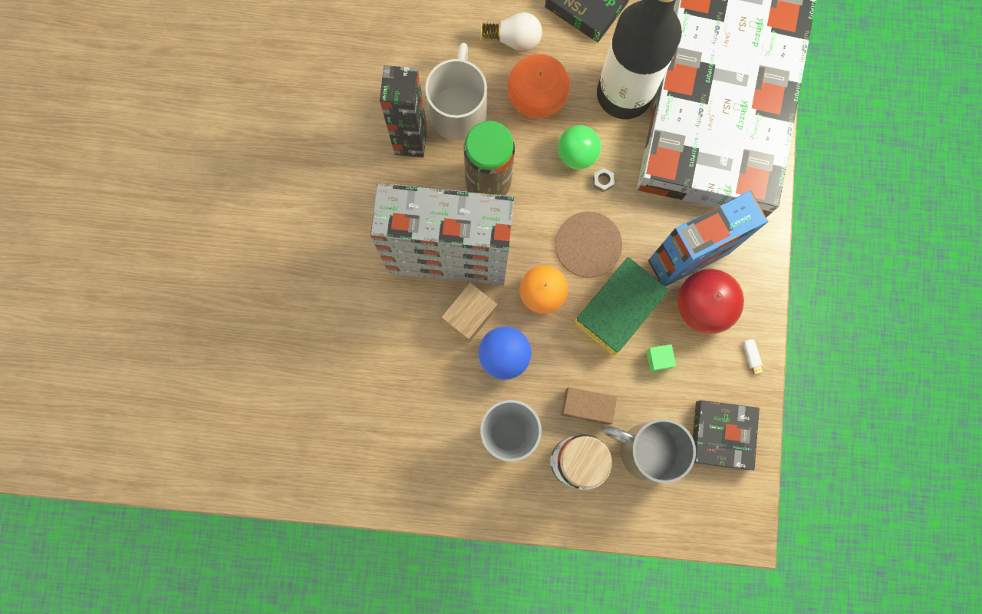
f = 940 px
[INFO] width of the ball near 505,353 (millimeters): 64
